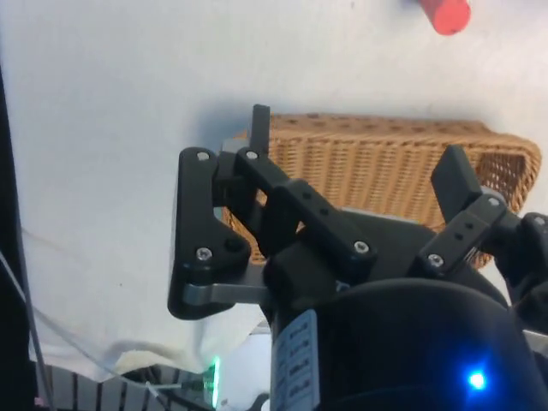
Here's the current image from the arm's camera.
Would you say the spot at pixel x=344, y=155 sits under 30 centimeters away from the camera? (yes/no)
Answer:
No.
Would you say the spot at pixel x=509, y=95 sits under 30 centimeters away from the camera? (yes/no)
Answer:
No.
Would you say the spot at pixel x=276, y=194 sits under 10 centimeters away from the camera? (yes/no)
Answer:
No.
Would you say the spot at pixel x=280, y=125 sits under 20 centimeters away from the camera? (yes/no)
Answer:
No.
